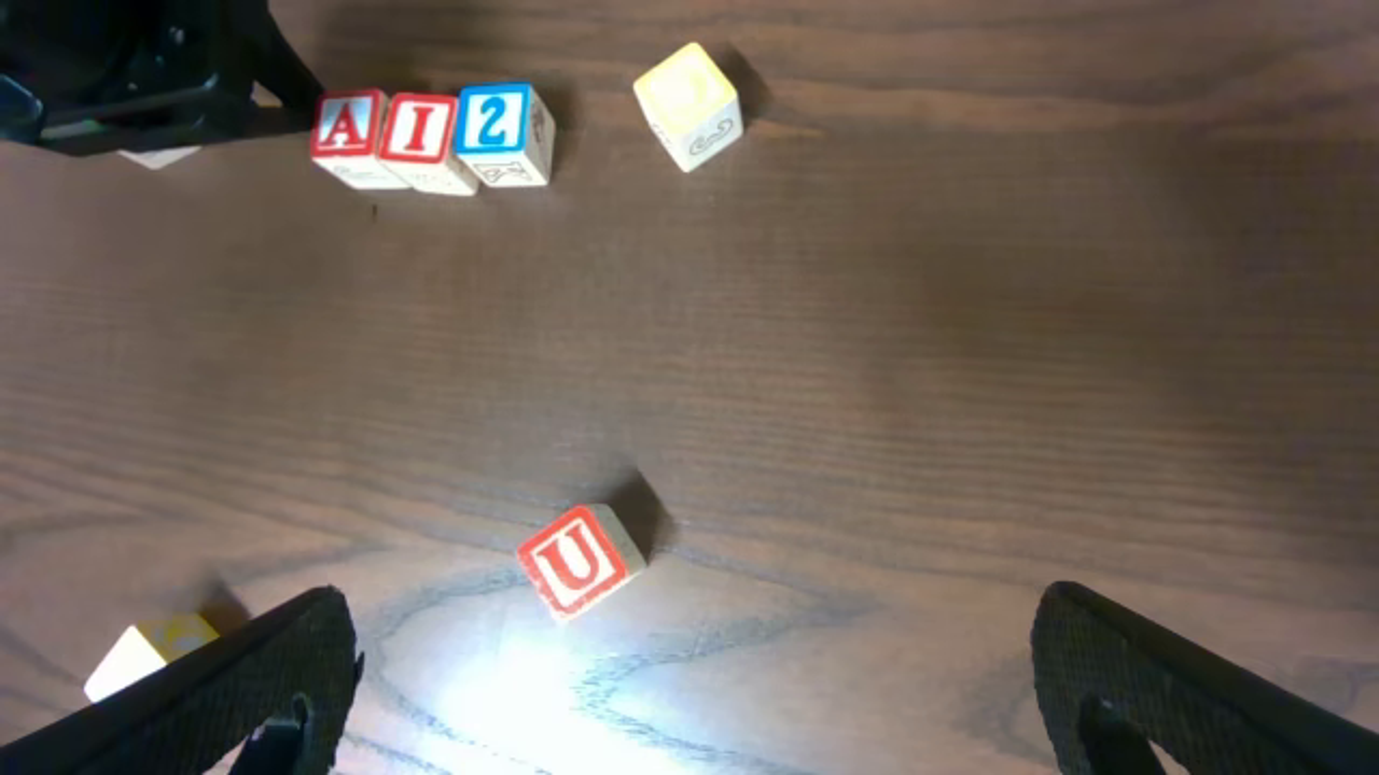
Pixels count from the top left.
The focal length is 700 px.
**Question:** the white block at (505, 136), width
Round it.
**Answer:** Just about 0.04 m.

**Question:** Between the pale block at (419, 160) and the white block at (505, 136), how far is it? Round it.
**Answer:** roughly 0.04 m

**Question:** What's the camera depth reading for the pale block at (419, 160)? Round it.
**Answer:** That's 0.27 m.

